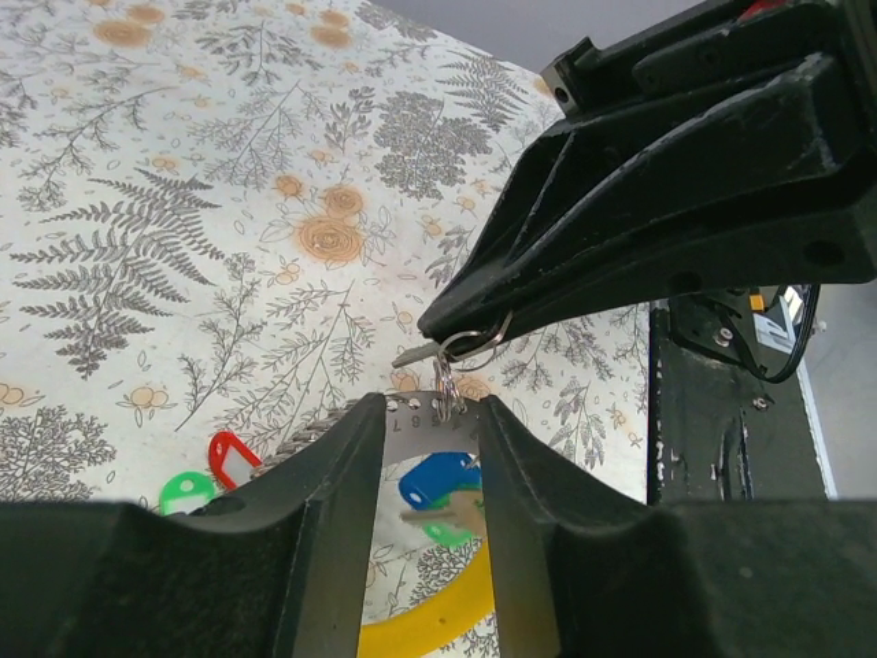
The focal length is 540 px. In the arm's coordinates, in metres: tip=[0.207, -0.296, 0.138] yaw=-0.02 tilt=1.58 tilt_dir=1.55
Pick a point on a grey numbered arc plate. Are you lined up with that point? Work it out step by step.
Grey numbered arc plate: pixel (415, 431)
Spot straight below the gripper: (407, 444)
Gap right in the picture ≈ 0.002 m
Gap up in the picture ≈ 0.004 m
Picture right, in the arm's axes = (cos(yaw), sin(yaw)) = (cos(-0.02), sin(-0.02)) = (1.000, -0.020)
Picture up, in the arm's axes = (-sin(yaw), cos(yaw)) = (0.020, 1.000)
Move = gap right · picture right + gap up · picture up = 0.002 · (1.000, -0.020) + 0.004 · (0.020, 1.000) = (0.002, 0.004) m
Target = tip + move = (0.207, -0.296) + (0.002, 0.004) = (0.209, -0.292) m
Length of the move = √(0.002² + 0.004²) = 0.004 m
Lined up (within 0.02 m)? 0.004 < 0.02, so yes
